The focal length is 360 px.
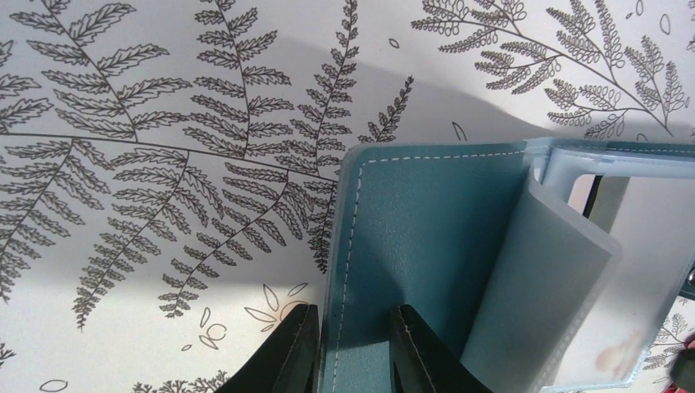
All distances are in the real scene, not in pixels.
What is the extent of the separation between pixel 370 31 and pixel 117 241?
0.273 feet

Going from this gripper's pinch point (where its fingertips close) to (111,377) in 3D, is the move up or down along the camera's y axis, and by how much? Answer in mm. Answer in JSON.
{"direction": "down", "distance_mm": 19}

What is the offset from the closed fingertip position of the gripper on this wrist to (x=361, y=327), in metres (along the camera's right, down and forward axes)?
(0.001, 0.001, 0.000)

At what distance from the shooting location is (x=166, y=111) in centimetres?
8.3

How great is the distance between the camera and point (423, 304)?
0.333 ft

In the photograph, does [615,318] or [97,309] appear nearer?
[97,309]

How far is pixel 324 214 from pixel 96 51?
6.5 cm

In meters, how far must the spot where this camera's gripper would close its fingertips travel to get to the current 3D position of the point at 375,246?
0.023

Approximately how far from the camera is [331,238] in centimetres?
9.9

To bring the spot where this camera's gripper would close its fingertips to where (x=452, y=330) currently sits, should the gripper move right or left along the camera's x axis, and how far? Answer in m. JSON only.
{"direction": "right", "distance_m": 0.031}

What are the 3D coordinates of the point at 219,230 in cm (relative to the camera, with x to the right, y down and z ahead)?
(-3.5, 0.9, 9.6)

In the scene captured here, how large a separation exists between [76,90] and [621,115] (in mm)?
158

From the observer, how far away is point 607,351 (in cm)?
13.4

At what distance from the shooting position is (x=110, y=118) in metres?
0.080

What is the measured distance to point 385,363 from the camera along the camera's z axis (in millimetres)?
104

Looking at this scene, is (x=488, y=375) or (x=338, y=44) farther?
(x=488, y=375)

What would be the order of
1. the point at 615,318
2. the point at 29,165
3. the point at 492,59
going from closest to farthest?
the point at 29,165
the point at 492,59
the point at 615,318

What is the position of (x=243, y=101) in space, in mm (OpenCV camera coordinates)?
(-26, -23, 86)

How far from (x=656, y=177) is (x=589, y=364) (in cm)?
7.6

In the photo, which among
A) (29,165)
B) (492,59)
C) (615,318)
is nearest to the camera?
(29,165)

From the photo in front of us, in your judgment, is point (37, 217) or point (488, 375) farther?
point (488, 375)

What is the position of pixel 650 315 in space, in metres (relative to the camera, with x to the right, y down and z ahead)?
(0.113, 0.045, 0.132)

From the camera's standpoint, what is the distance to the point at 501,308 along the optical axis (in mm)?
103

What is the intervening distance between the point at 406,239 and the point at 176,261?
0.204 feet

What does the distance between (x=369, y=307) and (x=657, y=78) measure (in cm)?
12.2

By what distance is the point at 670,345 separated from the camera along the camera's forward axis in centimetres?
17.9

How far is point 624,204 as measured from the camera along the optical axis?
0.364 feet
